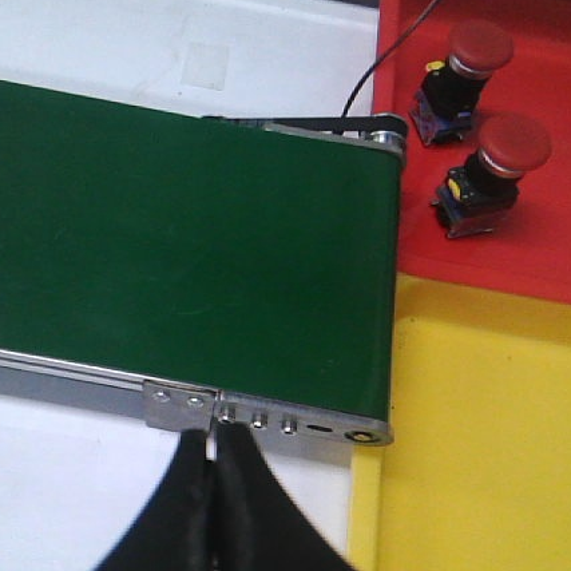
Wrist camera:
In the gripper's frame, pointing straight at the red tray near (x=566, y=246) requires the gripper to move down.
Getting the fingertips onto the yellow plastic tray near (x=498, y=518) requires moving 14.4 cm to the right, 15.4 cm down and 18.3 cm forward.
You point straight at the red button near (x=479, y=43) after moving 15.2 cm to the right and 7.4 cm up.
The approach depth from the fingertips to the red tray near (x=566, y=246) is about 30.6 cm.
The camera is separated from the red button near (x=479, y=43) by 38.7 cm.
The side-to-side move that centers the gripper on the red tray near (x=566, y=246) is 21.9 cm to the right.
